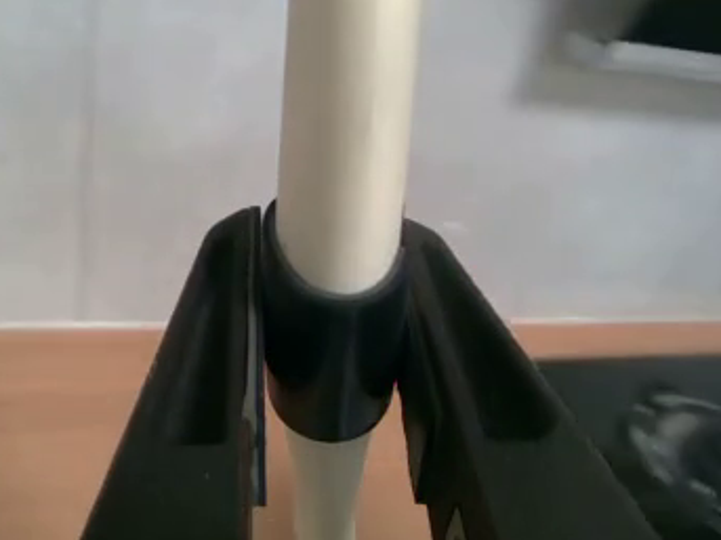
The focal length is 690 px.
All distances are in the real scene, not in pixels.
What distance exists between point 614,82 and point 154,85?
47.2cm

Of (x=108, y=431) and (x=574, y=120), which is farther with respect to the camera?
(x=574, y=120)

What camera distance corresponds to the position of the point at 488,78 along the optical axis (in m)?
0.720

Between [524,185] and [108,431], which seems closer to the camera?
[108,431]

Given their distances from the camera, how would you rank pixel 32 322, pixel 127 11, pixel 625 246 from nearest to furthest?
pixel 127 11 → pixel 32 322 → pixel 625 246

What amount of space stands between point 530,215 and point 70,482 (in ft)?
1.926

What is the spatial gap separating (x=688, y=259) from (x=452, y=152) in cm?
35.7

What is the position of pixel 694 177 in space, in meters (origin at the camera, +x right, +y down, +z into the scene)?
(0.384, -0.107, 0.833)

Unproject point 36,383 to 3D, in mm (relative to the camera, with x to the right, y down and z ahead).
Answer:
(-302, 106, 602)

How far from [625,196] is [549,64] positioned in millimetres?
206

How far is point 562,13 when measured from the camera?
695 mm

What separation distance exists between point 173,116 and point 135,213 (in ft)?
0.373

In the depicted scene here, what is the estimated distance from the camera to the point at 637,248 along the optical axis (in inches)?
35.04

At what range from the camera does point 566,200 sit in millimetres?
839

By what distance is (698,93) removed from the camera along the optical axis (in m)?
0.769

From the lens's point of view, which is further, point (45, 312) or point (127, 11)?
point (45, 312)

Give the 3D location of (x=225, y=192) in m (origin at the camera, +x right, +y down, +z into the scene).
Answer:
(-0.141, -0.082, 0.700)

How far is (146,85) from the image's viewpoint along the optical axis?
607 millimetres

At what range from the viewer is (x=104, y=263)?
2.317 feet

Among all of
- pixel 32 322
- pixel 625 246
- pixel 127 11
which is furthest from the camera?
pixel 625 246

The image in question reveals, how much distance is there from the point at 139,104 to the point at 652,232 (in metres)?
0.625

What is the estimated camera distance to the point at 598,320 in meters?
0.929

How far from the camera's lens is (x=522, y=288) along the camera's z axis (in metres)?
0.905
